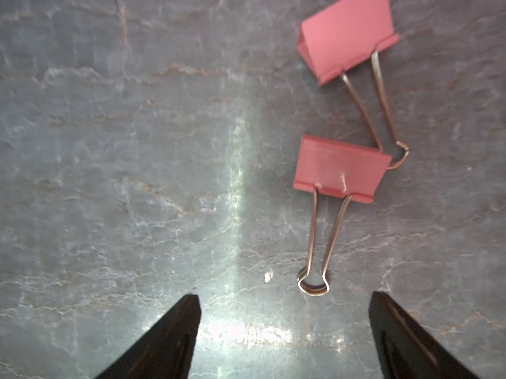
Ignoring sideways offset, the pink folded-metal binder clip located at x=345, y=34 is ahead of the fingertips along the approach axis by 8.1cm.
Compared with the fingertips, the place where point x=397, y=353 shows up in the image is lower.
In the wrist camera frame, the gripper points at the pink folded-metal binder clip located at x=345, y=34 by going up.
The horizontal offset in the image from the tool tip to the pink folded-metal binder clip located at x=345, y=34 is 3.5cm right.
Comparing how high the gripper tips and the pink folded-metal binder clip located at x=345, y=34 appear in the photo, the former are lower.
